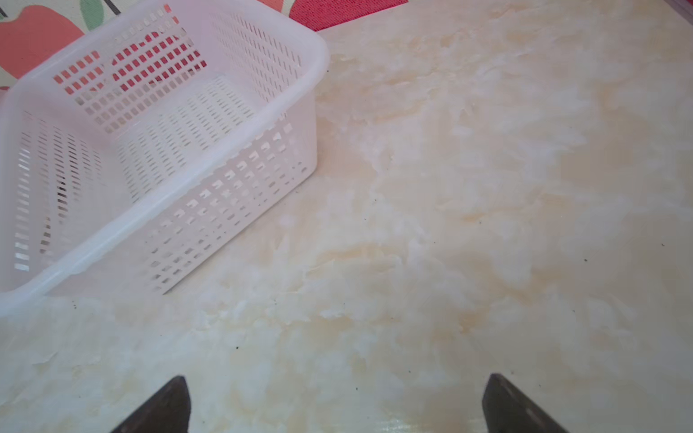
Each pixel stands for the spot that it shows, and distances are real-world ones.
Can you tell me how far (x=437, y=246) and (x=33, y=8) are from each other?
66.7cm

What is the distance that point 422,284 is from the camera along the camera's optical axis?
0.216 meters

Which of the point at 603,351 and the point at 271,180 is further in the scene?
the point at 271,180

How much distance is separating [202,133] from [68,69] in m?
0.178

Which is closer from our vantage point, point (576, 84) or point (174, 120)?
point (576, 84)

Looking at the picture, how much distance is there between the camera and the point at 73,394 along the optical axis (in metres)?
0.237

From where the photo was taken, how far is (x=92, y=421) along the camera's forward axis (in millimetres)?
222

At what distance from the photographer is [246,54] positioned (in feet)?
1.079

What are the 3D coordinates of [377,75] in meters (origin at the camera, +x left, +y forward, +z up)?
(-0.035, 0.349, 0.151)

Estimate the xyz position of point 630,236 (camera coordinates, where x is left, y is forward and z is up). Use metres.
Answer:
(-0.181, 0.200, -0.012)

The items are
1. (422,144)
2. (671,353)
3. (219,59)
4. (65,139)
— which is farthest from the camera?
(219,59)

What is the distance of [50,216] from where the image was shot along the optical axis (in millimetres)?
240

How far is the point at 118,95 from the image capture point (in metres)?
0.393

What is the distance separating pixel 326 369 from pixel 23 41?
69.3cm

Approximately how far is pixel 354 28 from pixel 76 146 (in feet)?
1.240

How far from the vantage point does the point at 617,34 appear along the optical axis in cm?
29.1

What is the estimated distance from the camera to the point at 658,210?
20.5 centimetres

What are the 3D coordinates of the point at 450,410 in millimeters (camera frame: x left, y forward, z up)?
(-59, 176, -105)

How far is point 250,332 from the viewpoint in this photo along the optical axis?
229 mm

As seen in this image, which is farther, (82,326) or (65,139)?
(65,139)

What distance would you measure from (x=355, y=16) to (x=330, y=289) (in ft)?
1.342

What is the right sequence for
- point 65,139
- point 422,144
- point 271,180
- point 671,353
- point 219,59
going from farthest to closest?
point 219,59, point 65,139, point 422,144, point 271,180, point 671,353

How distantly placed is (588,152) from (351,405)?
0.243m
